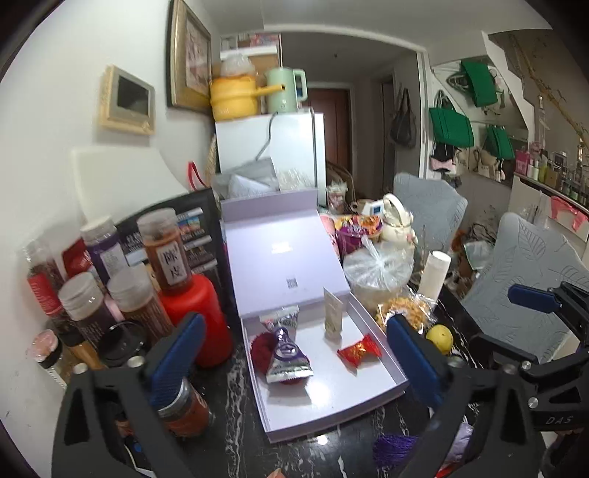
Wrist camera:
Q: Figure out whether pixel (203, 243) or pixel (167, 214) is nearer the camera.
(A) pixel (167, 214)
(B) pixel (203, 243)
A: (A)
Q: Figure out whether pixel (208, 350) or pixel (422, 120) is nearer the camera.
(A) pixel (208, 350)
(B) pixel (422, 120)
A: (A)
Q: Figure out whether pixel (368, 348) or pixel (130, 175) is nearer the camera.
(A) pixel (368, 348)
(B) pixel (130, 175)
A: (A)
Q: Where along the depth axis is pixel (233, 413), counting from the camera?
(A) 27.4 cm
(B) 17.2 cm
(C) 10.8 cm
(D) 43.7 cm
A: (A)
